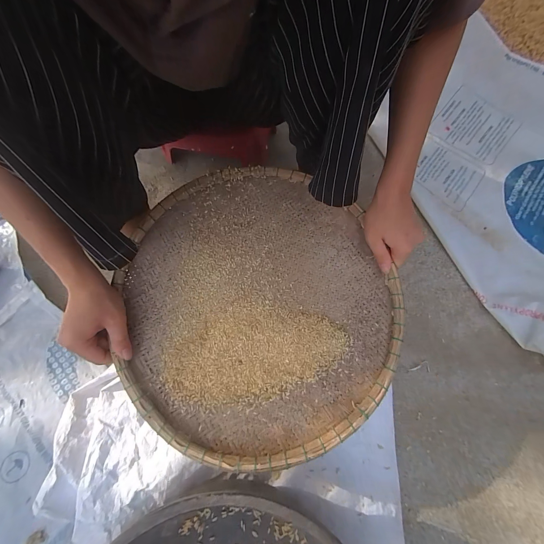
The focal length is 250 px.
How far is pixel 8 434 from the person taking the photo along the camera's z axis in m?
0.42

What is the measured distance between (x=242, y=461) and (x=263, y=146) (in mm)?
575

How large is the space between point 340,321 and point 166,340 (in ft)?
0.80

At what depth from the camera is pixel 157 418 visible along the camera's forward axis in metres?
0.31

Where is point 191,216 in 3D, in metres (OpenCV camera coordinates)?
(-0.121, -0.083, 0.381)

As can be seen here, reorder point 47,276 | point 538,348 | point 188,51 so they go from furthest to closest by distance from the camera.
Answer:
1. point 47,276
2. point 538,348
3. point 188,51

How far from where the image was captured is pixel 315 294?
372 mm

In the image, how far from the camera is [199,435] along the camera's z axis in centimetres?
31.7

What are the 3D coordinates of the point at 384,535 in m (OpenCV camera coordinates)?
(0.170, 0.399, 0.383)

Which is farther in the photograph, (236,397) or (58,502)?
(58,502)

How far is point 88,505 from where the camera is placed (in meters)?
0.36

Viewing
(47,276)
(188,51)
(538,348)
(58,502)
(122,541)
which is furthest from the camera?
(47,276)

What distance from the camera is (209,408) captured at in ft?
1.07

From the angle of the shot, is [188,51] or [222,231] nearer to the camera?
[188,51]

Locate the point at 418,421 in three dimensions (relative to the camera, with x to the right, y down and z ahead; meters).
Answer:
(0.258, 0.263, 0.445)

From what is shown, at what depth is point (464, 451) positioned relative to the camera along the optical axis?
0.43 meters

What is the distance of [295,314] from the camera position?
362mm

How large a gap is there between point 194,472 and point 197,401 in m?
0.15

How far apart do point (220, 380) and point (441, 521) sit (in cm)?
42.6

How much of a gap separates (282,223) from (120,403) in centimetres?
40.2

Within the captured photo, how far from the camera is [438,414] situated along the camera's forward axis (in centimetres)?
44.8

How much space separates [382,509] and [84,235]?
53.7 centimetres

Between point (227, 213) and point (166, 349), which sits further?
point (227, 213)
